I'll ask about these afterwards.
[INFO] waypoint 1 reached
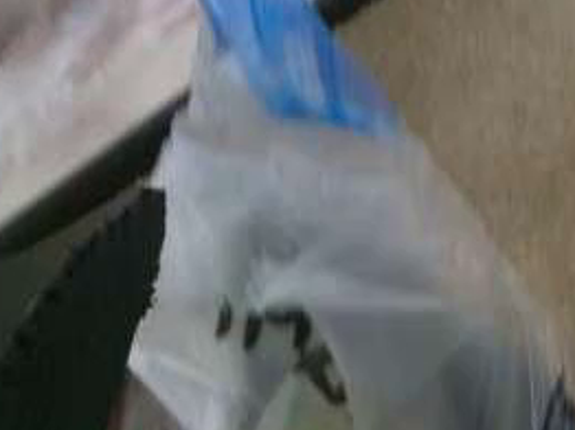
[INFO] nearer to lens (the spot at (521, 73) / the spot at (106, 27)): the spot at (106, 27)
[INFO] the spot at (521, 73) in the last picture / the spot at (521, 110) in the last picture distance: 33 mm
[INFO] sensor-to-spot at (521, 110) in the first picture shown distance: 672 mm
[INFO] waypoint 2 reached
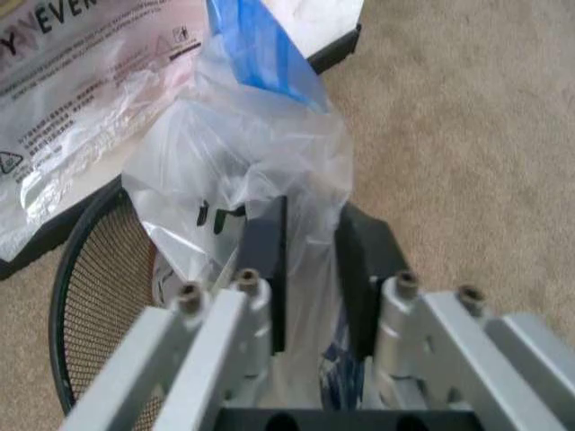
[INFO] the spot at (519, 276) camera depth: 565 mm
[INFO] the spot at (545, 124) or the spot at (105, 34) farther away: the spot at (545, 124)
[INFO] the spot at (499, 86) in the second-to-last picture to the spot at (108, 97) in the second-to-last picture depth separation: 117 mm
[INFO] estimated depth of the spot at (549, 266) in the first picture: 616 mm
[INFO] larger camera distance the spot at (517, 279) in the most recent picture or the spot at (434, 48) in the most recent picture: the spot at (434, 48) in the most recent picture
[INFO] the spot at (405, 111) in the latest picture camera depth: 656 mm
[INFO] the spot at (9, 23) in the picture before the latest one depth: 395 mm
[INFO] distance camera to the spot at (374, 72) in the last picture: 678 mm
